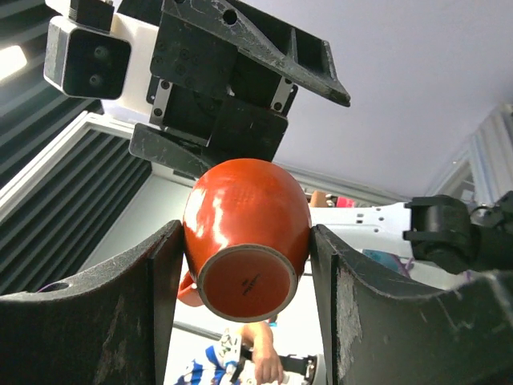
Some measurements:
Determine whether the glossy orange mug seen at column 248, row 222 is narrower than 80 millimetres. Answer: yep
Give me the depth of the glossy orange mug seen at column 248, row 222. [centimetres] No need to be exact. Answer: 12
